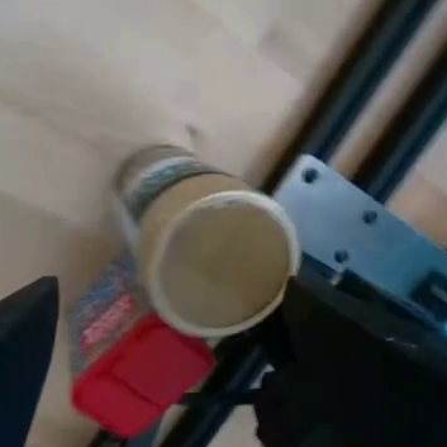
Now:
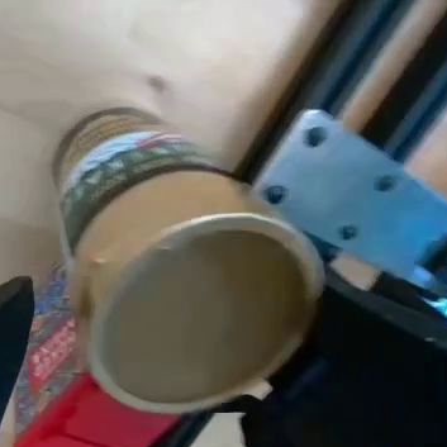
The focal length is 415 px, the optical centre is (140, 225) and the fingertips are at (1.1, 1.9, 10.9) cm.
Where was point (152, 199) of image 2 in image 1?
[195, 186]
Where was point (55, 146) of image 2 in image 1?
[116, 171]
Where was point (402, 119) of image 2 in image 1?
[382, 169]
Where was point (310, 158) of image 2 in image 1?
[308, 192]
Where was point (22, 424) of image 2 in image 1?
[77, 373]
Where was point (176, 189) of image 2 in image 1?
[210, 181]
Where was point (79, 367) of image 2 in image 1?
[126, 327]
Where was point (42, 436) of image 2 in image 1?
[95, 376]
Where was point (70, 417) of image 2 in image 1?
[118, 361]
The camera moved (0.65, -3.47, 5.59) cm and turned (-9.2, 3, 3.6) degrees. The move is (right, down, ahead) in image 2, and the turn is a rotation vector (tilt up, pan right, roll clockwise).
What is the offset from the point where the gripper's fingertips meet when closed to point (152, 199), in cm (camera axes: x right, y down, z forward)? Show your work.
Match in image 1: (195, 186)
Lens distortion: small
Without the rotation = (195, 186) rotated by (9.2, -3, -3.6) degrees = (170, 115)
Disparity in y = 115 − 199 = -84 px
Pixels from centre = 115 − 225 = -110 px
Depth = (focal length × move down − pixels from centre × move ahead) / disparity = (415 × (-3.47) − (-110) × 5.59) / (-84) = (-1440.05 − (-614.9)) / (-84) = -825.15 / (-84) = 9.8 cm
Right of the camera = (x − centre x) × depth / focal length = (152 − 140) × 9.8 / 415 = 0.3 cm
Down from the camera = (y − centre y) × depth / focal length = (199 − 225) × 9.8 / 415 = -0.6 cm
Offset = (right, down, depth) − fingertips = (0.3, -0.6, 9.8) − (1.1, 1.9, 10.9) = (-0.8, -2.5, -1.1) cm
Between the fingers? no
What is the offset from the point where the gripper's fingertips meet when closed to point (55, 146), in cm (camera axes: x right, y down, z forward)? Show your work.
Match in image 1: (116, 171)
Lens distortion: small
Without the rotation = (116, 171) rotated by (9.2, -3, -3.6) degrees = (87, 103)
Disparity in y = 103 − 146 = -43 px
Pixels from centre = 103 − 225 = -122 px
Depth = (focal length × move down − pixels from centre × move ahead) / disparity = (415 × (-3.47) − (-122) × 5.59) / (-43) = (-1440.05 − (-681.98)) / (-43) = -758.07 / (-43) = 17.6 cm
Right of the camera = (x − centre x) × depth / focal length = (55 − 140) × 17.6 / 415 = -3.6 cm
Down from the camera = (y − centre y) × depth / focal length = (146 − 225) × 17.6 / 415 = -3.4 cm
Offset = (right, down, depth) − fingertips = (-3.6, -3.4, 17.6) − (1.1, 1.9, 10.9) = (-4.7, -5.3, 6.7) cm
Between the fingers? no
